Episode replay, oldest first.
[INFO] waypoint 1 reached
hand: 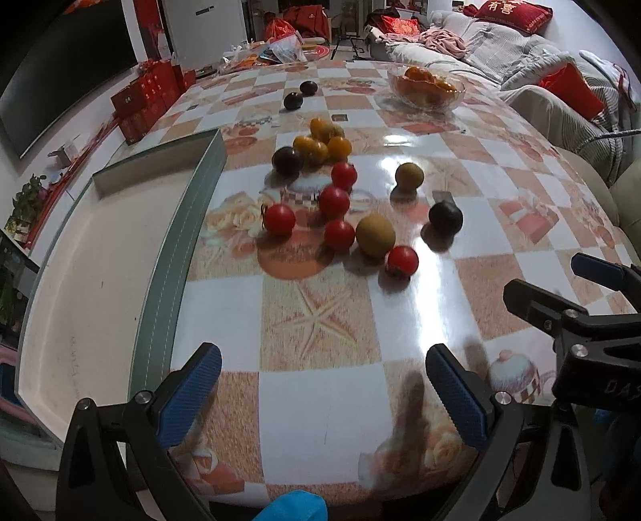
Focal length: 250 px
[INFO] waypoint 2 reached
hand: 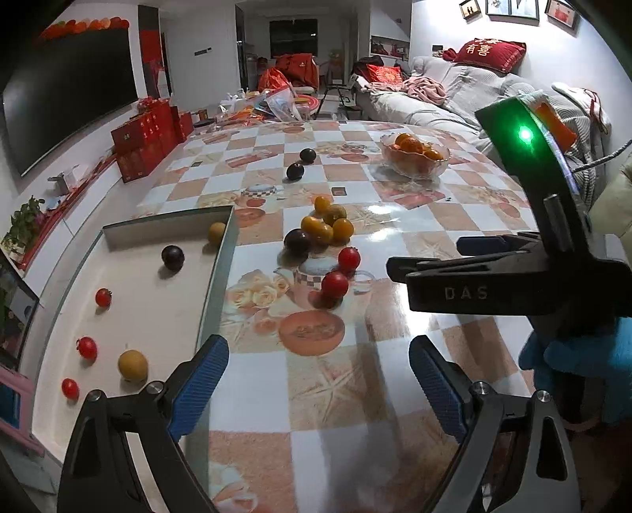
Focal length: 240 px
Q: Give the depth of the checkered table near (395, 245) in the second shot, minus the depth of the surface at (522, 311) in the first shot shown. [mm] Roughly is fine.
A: 165 mm
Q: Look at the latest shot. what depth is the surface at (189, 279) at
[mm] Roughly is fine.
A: 219 mm
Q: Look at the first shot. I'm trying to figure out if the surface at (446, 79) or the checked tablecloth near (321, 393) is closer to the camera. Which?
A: The checked tablecloth near (321, 393)
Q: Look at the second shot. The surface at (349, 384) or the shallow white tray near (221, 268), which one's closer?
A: The surface at (349, 384)
